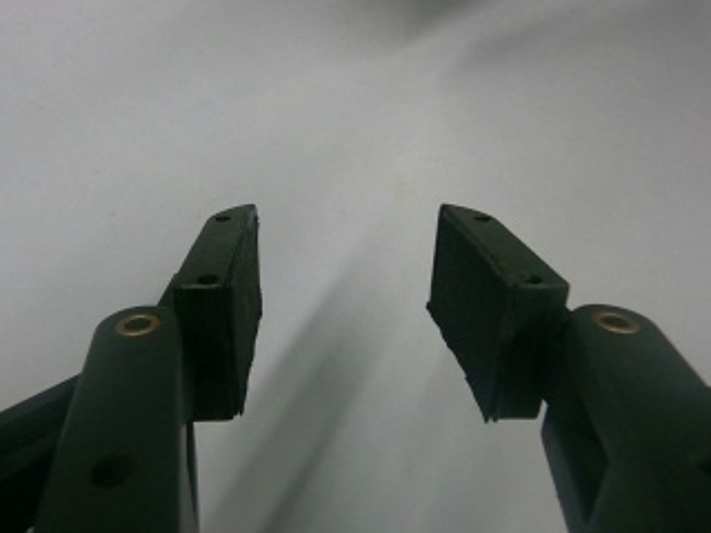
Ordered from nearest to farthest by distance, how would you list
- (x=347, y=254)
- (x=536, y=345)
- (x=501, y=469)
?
1. (x=536, y=345)
2. (x=501, y=469)
3. (x=347, y=254)

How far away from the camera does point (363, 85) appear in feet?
0.586

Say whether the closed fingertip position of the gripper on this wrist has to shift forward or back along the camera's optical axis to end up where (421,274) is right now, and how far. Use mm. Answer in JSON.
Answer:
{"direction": "forward", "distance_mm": 40}

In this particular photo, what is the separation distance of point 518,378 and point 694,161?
0.159 m

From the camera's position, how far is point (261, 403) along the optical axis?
0.122 meters

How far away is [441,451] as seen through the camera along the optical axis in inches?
4.91

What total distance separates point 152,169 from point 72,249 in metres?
0.035

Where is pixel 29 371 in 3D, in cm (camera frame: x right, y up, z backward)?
(-8.2, -2.7, -11.4)

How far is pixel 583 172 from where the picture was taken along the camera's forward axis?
17.8 centimetres

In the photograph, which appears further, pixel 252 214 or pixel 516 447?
pixel 516 447

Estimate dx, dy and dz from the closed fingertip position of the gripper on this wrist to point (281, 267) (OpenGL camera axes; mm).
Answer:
(-18, -5, -32)

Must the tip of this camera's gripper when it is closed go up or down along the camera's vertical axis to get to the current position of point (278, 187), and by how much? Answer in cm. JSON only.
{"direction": "up", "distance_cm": 2.0}

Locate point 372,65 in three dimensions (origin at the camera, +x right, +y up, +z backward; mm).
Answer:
(6, 77, -184)

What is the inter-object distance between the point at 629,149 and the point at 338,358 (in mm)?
139

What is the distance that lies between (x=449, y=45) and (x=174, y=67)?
10.8cm

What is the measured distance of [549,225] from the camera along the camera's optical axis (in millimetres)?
164

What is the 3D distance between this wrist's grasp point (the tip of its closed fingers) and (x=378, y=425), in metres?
0.050

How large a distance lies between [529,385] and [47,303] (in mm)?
119

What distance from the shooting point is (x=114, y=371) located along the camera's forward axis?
0.062 m

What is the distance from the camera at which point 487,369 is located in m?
0.086

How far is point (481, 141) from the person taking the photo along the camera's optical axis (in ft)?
0.579

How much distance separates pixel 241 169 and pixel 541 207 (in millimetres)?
101

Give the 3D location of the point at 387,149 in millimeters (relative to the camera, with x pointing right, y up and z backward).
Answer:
(11, 40, -167)

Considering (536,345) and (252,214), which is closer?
(536,345)

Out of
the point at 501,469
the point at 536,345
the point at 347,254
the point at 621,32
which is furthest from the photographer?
the point at 621,32

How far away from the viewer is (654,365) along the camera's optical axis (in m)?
0.067

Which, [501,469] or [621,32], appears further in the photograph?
[621,32]
